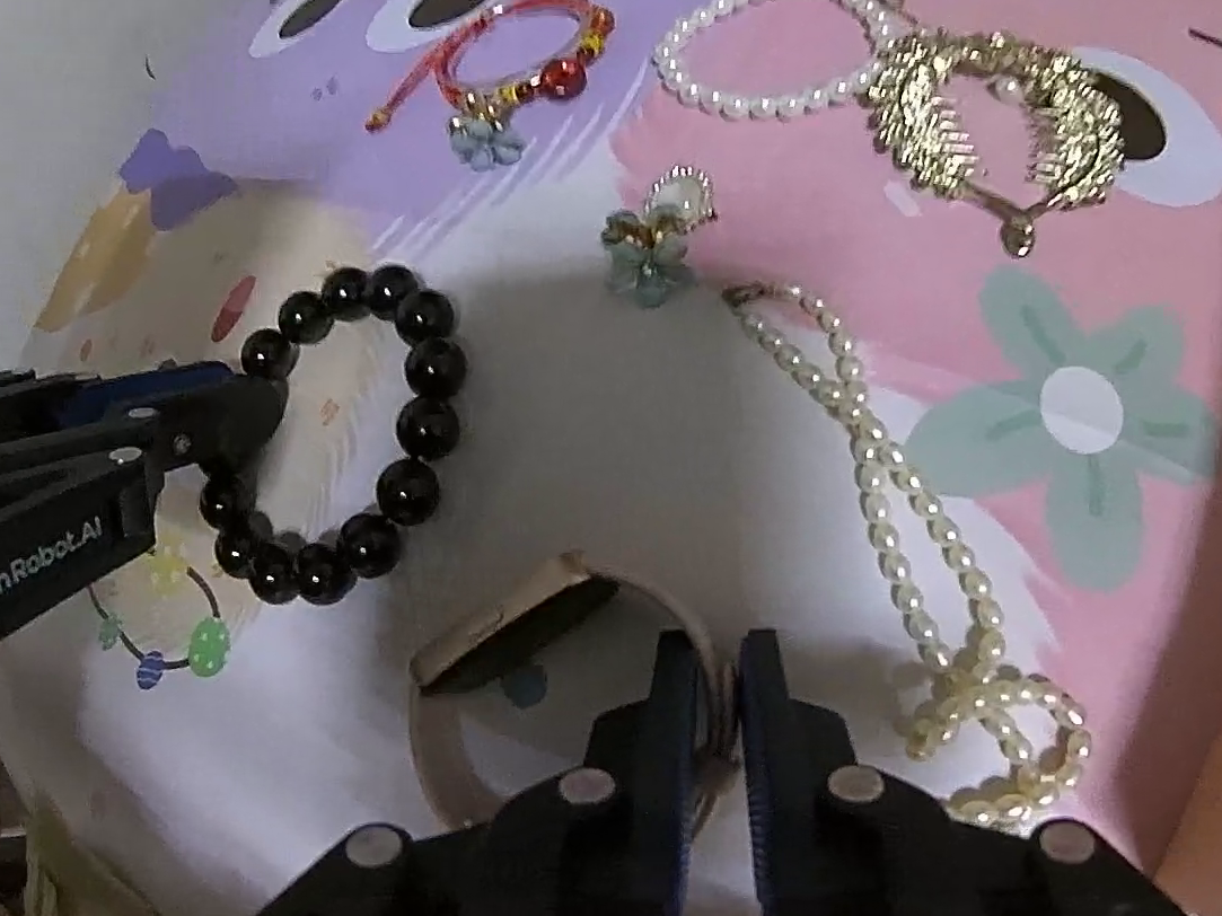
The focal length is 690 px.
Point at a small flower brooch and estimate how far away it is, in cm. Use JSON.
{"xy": [656, 234], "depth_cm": 15.5}
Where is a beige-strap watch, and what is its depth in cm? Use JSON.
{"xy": [515, 623], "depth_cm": 12.0}
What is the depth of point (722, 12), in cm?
18.9
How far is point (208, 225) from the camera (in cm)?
20.1
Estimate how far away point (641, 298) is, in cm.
15.9
